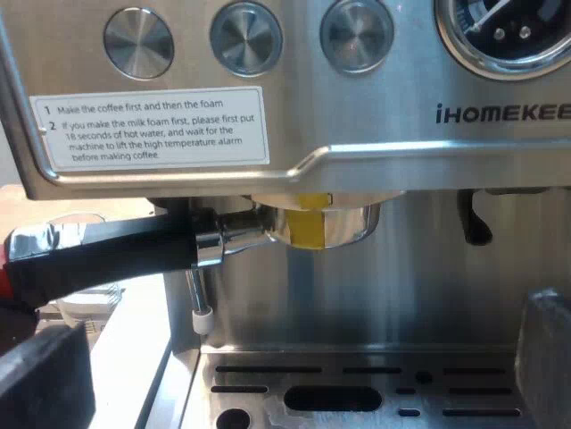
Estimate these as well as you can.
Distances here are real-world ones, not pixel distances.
Between the spot at (119, 157) and the spot at (101, 348), the distance is 23.8cm.
Looking through the camera, the spot at (209, 59) is about 15.5cm away.
In the depth comparison of the spot at (101, 348) and the spot at (556, 231), the closer one is the spot at (556, 231).
The scene depth at the spot at (548, 215) is 29.7cm.
In this image, the depth of the spot at (183, 143) is roughly 16.9cm.
